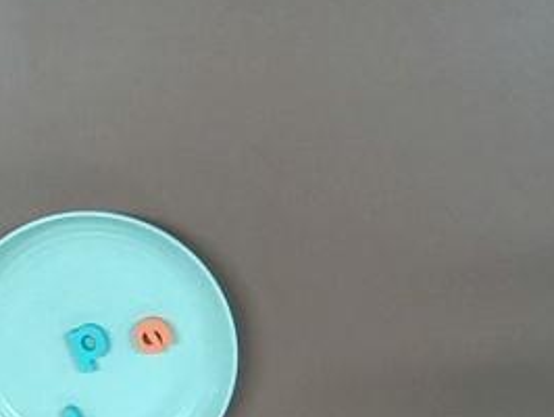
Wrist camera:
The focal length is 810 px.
How far away from the viewer does the spot at pixel (365, 215) sit? Answer: around 0.558 meters
So how far away from us is the spot at pixel (69, 194) in this picture? Answer: around 0.542 meters
What's the distance from my viewpoint to the spot at pixel (82, 36)? Answer: around 0.530 meters
Say how far the spot at pixel (221, 151) is from the spot at pixel (82, 36). Answer: around 0.117 meters
